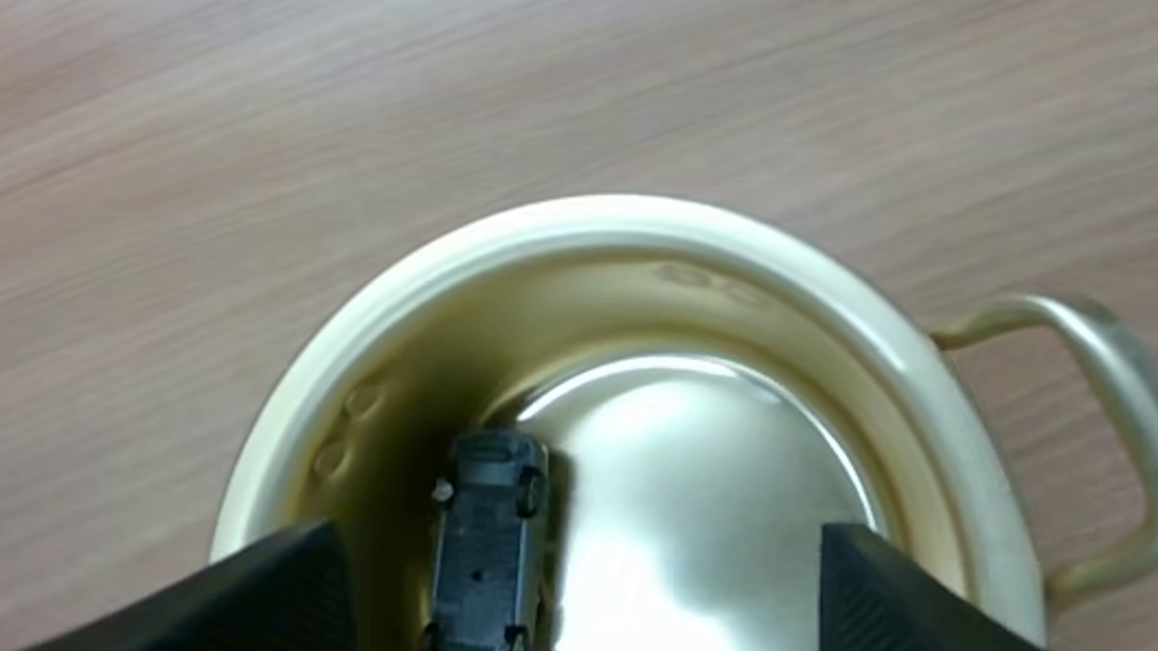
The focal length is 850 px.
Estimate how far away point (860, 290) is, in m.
0.164
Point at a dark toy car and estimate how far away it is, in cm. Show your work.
Pixel: (487, 557)
Opposite edges: (436, 559), (543, 568)
Size in pixels = sqrt((543 - 436)^2 + (568 - 559)^2) = 107 px
Real size: about 2.8 cm
Distance = focal length * real size / size in pixels = 850 * 2.8 / 107 = 22.2 cm
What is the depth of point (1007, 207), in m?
0.228
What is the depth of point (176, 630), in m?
0.080
